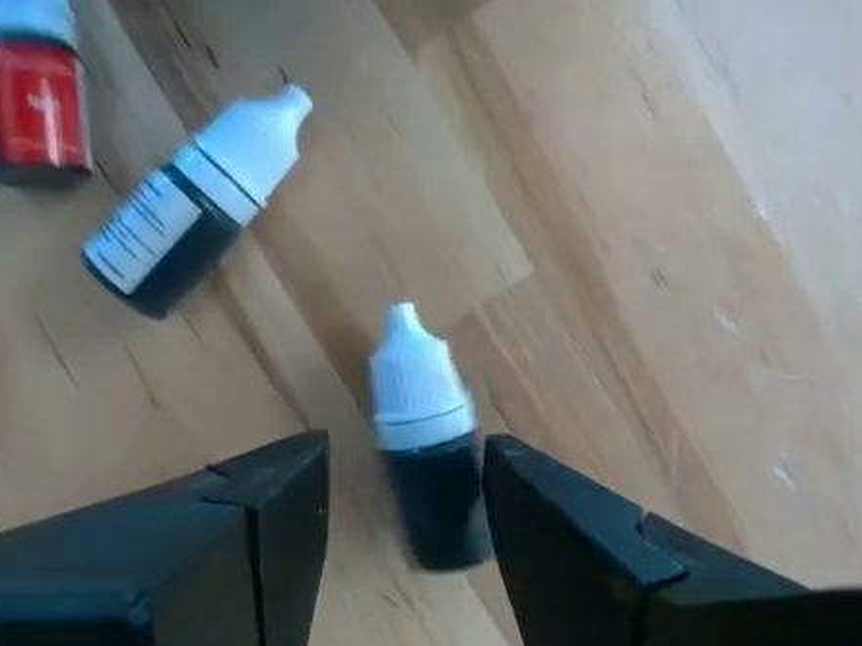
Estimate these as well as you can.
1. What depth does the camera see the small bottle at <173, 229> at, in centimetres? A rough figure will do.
Around 11 centimetres.
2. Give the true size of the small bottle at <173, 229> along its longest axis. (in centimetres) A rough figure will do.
around 5 centimetres
